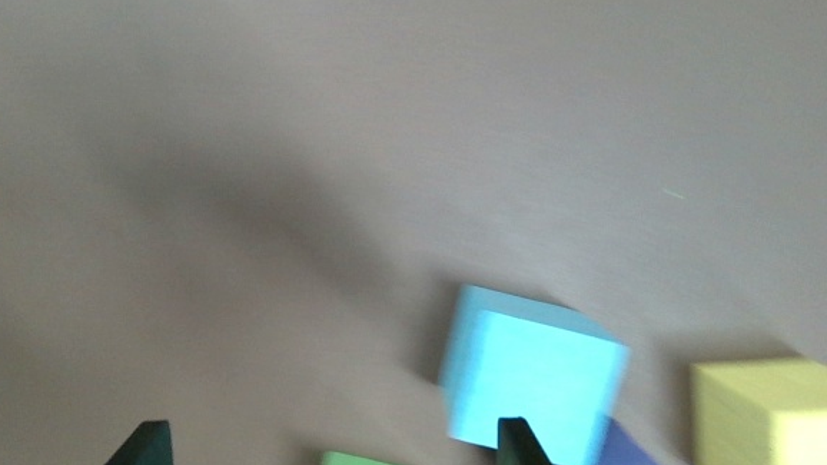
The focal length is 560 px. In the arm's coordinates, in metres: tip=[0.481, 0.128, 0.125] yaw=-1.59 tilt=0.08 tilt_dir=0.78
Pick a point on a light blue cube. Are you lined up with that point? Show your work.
Light blue cube: at (527, 358)
Where the gripper would land: (363, 321)
Offset right in the image ≈ 0.072 m
Offset up in the image ≈ -0.002 m
Image right, in the arm's axes = (cos(yaw), sin(yaw)) = (cos(-1.59), sin(-1.59)) = (-0.019, -1.000)
Image up, in the arm's axes = (-sin(yaw), cos(yaw)) = (1.000, -0.019)
Move = offset right × image right + offset up × image up = 0.072 × (-0.019, -1.000) + (-0.002) × (1.000, -0.019) = (-0.003, -0.072) m
Target = tip + move = (0.481, 0.128) + (-0.003, -0.072) = (0.478, 0.056) m
Length of the move = √((-0.003)² + (-0.072)²) = 0.072 m
Lined up (within 0.02 m)? 0.072 ≥ 0.02, so no
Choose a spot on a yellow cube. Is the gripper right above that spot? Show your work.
Yellow cube: at (759, 408)
Where the gripper would land: (363, 321)
Offset right in the image ≈ 0.176 m
Offset up in the image ≈ -0.029 m
Image right, in the arm's axes = (cos(yaw), sin(yaw)) = (cos(-1.59), sin(-1.59)) = (-0.019, -1.000)
Image up, in the arm's axes = (-sin(yaw), cos(yaw)) = (1.000, -0.019)
Move = offset right × image right + offset up × image up = 0.176 × (-0.019, -1.000) + (-0.029) × (1.000, -0.019) = (-0.032, -0.175) m
Target = tip + move = (0.481, 0.128) + (-0.032, -0.175) = (0.449, -0.047) m
Length of the move = √((-0.032)² + (-0.175)²) = 0.178 m
Lined up (within 0.02 m)? 0.178 ≥ 0.02, so no
